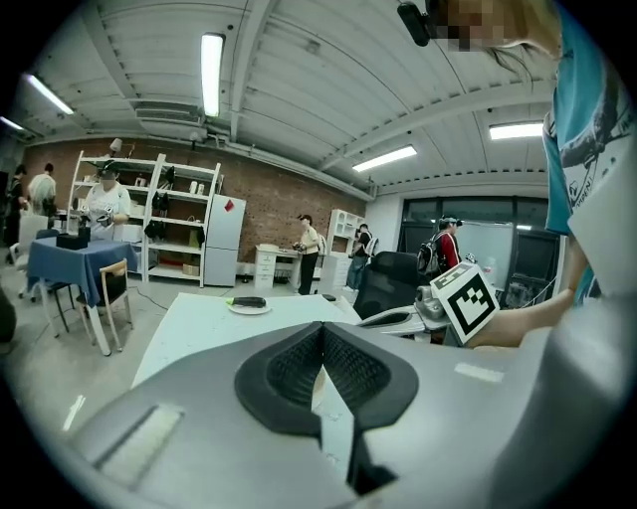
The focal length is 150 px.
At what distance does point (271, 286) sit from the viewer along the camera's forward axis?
107.40 inches

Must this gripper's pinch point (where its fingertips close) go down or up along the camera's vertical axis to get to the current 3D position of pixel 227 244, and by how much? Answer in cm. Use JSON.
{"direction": "up", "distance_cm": 15.5}

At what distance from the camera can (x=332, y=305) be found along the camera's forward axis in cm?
74.6

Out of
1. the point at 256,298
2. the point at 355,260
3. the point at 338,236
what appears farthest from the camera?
the point at 338,236

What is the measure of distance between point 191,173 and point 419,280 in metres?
3.266

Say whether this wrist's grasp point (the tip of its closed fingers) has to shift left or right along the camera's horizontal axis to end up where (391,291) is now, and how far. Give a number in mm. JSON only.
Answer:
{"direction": "right", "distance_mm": 454}

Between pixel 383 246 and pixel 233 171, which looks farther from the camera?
pixel 383 246

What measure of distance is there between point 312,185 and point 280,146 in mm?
1157

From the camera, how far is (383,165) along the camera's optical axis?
9.299 feet

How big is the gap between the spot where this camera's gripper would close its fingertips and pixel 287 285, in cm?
312.1

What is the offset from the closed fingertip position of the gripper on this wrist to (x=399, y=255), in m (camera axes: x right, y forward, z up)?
(0.507, 0.807, 0.016)

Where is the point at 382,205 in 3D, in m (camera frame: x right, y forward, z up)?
(1.738, 3.961, 1.274)

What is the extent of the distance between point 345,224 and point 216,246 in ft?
9.559

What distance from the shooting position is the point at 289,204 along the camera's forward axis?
128.13 inches

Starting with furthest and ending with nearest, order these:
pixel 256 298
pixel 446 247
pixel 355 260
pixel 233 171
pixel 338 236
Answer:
pixel 338 236 > pixel 355 260 > pixel 233 171 > pixel 446 247 > pixel 256 298

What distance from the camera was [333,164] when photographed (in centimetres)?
316.4

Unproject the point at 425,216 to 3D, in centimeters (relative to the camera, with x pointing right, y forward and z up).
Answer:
(262.0, 327.6, 85.8)

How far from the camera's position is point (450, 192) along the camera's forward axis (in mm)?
2544

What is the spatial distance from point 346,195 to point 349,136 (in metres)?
1.946

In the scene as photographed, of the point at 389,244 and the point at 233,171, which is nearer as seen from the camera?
the point at 233,171

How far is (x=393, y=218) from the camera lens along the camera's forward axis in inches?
144.25

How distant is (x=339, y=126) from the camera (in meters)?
1.947

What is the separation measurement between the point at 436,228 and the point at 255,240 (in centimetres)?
409.8

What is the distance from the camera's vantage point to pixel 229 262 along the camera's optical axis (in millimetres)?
2250

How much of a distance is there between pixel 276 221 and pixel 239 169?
1329 millimetres

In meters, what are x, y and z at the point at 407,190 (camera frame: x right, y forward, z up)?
(2.130, 3.253, 1.481)

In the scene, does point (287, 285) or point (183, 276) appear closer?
point (183, 276)
